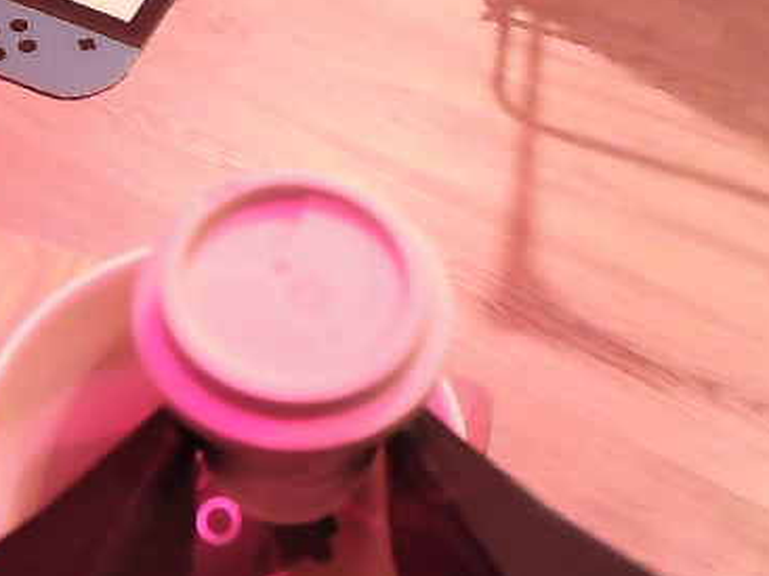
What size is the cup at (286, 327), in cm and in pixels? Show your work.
Actual span ≈ 3.2 cm
Endpoints: (181, 222), (392, 433)
Span in pixels = sqrt((392 - 181)^2 + (433 - 222)^2) = 298 px
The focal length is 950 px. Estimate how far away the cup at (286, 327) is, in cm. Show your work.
Distance from the camera = focal length * actual span / span in pixels = 950 * 3.2 / 298 = 10.2 cm
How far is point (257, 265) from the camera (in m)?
0.10
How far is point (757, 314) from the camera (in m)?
1.15
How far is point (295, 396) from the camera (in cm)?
9.2
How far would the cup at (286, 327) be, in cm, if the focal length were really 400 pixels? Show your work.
Distance from the camera = focal length * actual span / span in pixels = 400 * 3.2 / 298 = 4.3 cm
